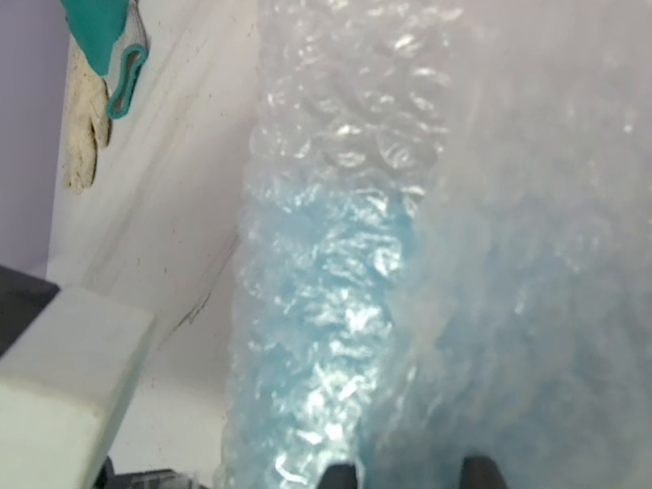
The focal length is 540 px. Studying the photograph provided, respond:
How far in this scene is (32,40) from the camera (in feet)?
2.33

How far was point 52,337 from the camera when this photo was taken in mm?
116

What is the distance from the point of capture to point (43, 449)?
10.7 cm

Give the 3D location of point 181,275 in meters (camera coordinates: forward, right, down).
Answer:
(0.364, -0.087, 0.016)

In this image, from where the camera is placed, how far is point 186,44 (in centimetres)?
39.3

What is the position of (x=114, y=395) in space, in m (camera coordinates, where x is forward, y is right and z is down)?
(0.111, -0.038, 0.025)

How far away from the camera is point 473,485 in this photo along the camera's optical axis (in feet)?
0.28

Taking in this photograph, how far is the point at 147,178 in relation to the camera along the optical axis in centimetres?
43.0

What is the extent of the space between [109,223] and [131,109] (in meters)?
0.09

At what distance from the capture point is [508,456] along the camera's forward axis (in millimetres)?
104

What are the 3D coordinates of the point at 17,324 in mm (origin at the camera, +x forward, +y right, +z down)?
(117, -58, 13)

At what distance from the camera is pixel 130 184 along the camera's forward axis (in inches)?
18.04

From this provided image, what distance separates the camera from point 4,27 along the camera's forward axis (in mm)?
694
